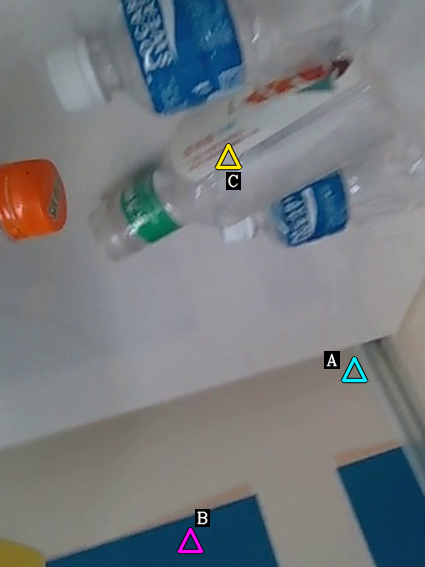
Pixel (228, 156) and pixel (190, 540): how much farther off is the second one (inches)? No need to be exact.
Approximately 15 inches
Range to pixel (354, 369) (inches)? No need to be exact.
Approximately 32 inches
